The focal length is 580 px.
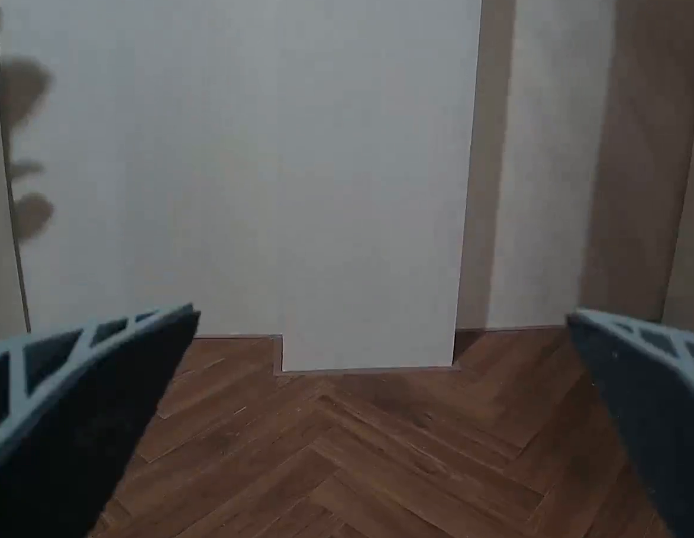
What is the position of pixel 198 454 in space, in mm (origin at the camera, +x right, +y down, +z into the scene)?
(-338, 428, 1379)

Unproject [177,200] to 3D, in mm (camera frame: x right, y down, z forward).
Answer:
(-493, -183, 1673)

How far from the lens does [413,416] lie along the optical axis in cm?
151.5

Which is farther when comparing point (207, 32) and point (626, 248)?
point (626, 248)

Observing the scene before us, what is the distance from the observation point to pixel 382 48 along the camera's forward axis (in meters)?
1.354

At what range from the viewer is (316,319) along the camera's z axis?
1.644 m

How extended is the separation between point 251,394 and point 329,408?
0.703ft

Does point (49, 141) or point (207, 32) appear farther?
point (49, 141)

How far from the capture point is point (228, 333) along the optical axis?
1855 mm

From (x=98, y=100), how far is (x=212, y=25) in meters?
0.383

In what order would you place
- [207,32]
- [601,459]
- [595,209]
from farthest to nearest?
[595,209] → [207,32] → [601,459]

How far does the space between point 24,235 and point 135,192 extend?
1.202 feet

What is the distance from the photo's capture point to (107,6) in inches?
56.70

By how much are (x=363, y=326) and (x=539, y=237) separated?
24.77 inches

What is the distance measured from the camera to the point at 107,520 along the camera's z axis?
3.888 feet

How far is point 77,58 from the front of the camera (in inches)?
58.75

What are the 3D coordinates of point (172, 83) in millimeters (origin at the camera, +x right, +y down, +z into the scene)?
(-488, -493, 1537)

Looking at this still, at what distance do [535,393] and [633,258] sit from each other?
62.1 centimetres

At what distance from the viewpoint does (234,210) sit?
1695mm

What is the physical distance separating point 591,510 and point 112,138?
4.933 feet

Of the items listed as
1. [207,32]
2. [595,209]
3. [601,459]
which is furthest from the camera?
[595,209]

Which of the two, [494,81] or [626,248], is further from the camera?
[626,248]

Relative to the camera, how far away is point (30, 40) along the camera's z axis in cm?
146.5
